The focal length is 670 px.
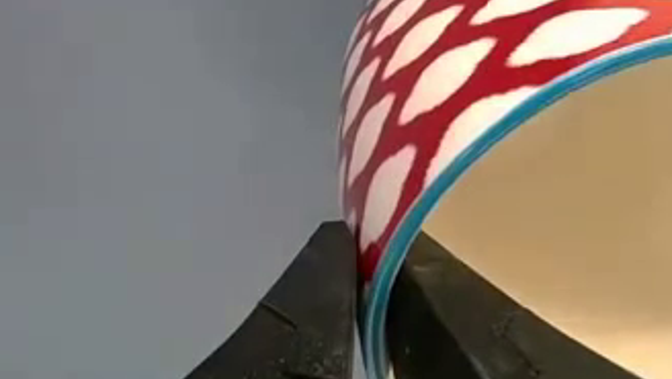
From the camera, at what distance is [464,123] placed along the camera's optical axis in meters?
0.083

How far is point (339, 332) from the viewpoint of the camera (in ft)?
0.232

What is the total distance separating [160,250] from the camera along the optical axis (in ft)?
0.848

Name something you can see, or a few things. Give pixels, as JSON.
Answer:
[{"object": "red-patterned mug", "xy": [634, 173]}]

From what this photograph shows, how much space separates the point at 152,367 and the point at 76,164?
91 mm

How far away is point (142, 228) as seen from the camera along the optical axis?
0.255 metres

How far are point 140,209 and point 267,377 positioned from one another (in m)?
0.203

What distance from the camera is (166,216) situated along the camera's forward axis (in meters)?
0.253

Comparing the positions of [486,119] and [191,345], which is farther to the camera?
[191,345]

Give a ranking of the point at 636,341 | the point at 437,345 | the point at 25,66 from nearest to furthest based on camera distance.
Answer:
the point at 437,345 < the point at 636,341 < the point at 25,66

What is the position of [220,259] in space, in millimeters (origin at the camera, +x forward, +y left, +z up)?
(259, 45, -27)

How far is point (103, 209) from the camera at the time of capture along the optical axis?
25.3 centimetres

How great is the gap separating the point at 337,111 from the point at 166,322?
11.1 centimetres

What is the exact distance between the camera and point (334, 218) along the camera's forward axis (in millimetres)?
252

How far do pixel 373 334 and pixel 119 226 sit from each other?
18.6cm

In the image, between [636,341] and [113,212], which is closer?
[636,341]

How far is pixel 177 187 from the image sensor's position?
0.249 metres

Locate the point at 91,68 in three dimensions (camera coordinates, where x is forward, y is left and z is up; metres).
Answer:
(0.233, 0.087, 0.043)
